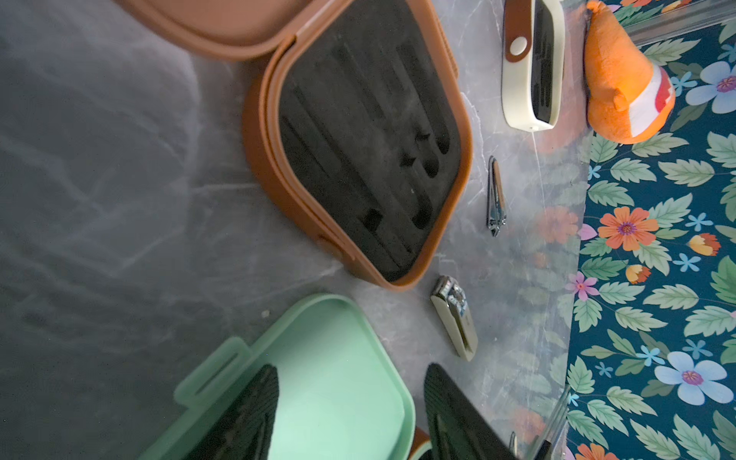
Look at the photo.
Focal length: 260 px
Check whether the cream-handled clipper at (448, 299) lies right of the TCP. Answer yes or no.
yes

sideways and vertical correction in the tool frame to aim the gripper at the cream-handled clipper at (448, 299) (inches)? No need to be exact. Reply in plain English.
It's 2 inches right and 1 inch down in the gripper's frame.

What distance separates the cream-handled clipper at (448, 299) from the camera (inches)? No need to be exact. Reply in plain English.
Roughly 7 inches.

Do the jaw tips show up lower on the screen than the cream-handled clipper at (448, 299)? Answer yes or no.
Yes.

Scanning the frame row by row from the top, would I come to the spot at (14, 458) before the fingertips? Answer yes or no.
No.

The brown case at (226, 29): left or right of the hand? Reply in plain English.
Left!

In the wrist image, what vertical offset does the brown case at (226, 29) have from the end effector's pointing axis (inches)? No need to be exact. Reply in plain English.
The brown case at (226, 29) is 4 inches up.

